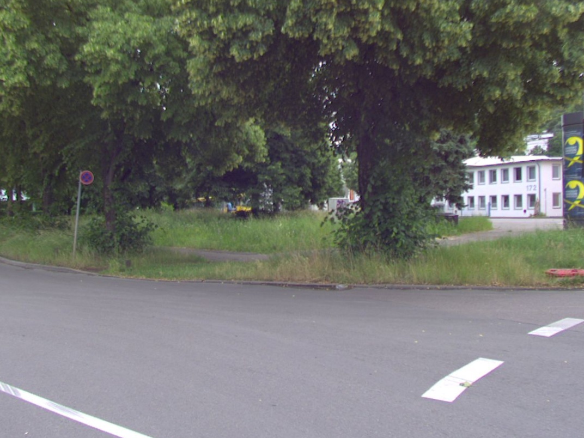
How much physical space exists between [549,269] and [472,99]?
4154mm

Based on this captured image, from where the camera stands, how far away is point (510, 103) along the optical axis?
13174 mm

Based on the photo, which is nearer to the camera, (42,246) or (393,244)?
(393,244)

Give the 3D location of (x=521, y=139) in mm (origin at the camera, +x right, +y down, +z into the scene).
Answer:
(5457, -1862, 13672)

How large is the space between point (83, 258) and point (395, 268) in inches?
384

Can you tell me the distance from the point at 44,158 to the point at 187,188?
1209cm

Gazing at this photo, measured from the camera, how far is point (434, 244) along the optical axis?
43.5ft

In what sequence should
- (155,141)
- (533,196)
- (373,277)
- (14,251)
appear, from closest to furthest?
1. (373,277)
2. (155,141)
3. (14,251)
4. (533,196)

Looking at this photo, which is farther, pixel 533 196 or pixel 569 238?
pixel 533 196

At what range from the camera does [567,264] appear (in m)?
13.4

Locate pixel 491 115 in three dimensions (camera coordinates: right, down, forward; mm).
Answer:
(4756, -2437, 13621)

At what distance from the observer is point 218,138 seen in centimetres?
2197

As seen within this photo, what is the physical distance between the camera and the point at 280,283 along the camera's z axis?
12.0m

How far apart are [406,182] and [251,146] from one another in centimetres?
757

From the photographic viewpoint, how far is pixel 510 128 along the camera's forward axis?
13.1 meters

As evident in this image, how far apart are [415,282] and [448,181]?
55.6 feet

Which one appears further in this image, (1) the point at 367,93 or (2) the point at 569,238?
(2) the point at 569,238

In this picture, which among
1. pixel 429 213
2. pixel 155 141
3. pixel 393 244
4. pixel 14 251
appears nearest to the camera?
pixel 393 244

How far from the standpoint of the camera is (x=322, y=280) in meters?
12.0

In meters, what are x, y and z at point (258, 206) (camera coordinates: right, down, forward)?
(-1.94, -0.73, 30.87)

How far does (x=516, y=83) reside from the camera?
36.0 ft

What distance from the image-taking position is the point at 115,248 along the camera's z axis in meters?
17.2

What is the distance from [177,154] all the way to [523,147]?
12.0 m
